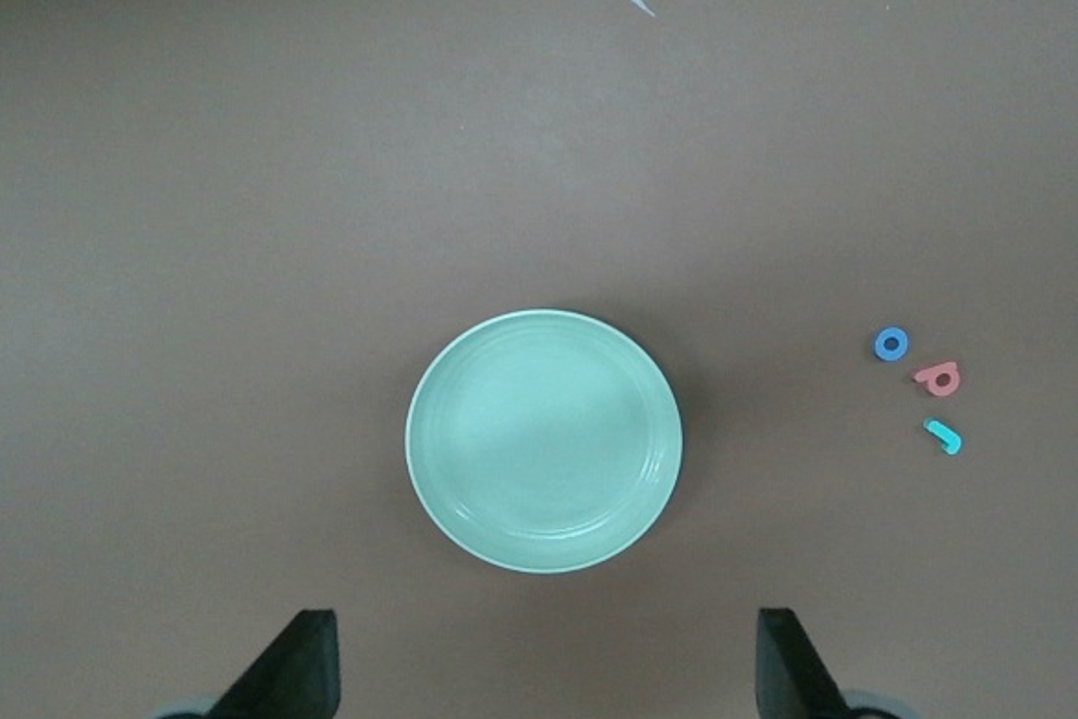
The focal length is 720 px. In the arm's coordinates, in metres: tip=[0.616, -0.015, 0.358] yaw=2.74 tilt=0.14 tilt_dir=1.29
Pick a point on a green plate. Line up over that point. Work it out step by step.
Green plate: at (545, 429)
Spot straight below the gripper: (571, 332)
Offset right in the picture ≈ -0.021 m
Offset up in the picture ≈ -0.074 m
Picture right, in the arm's axes = (cos(yaw), sin(yaw)) = (cos(2.74), sin(2.74)) = (-0.920, 0.391)
Picture up, in the arm's axes = (-sin(yaw), cos(yaw)) = (-0.391, -0.920)
Move = offset right × picture right + offset up × picture up = -0.021 × (-0.920, 0.391) + (-0.074) × (-0.391, -0.920) = (0.048, 0.060) m
New position = tip + move = (0.616, -0.015) + (0.048, 0.060) = (0.664, 0.045) m
Length of the move = √(0.048² + 0.060²) = 0.077 m
Lined up before moving (within 0.02 m)? 0.077 ≥ 0.02, so no
